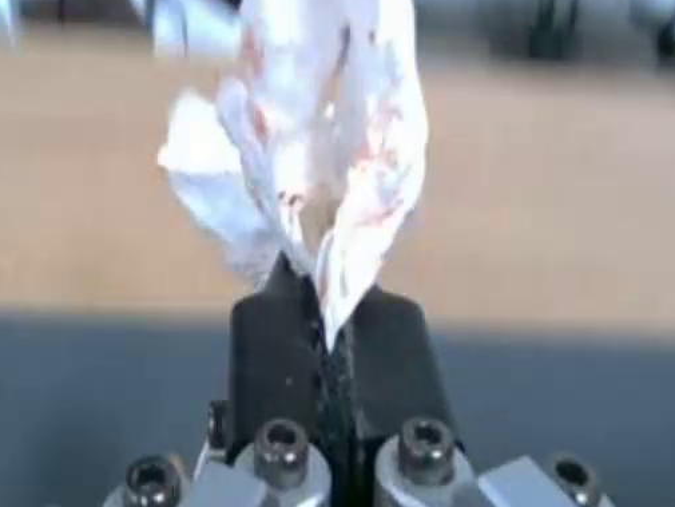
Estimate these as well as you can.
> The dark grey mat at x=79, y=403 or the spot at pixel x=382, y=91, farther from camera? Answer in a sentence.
Ranking the dark grey mat at x=79, y=403 and the spot at pixel x=382, y=91 by depth, the farther comes out as the dark grey mat at x=79, y=403.
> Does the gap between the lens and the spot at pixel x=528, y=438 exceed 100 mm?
Yes.
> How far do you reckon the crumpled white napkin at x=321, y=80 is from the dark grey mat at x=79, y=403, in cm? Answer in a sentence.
The straight-line distance between the crumpled white napkin at x=321, y=80 and the dark grey mat at x=79, y=403 is 18.1 cm.
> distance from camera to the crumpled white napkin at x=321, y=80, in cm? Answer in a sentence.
Along the camera's viewing axis, the crumpled white napkin at x=321, y=80 is 12.3 cm out.
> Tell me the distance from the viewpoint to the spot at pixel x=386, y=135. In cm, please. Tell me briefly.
The depth of the spot at pixel x=386, y=135 is 12.1 cm.
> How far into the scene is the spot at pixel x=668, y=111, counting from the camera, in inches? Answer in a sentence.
The camera sees the spot at pixel x=668, y=111 at a depth of 21.5 in.
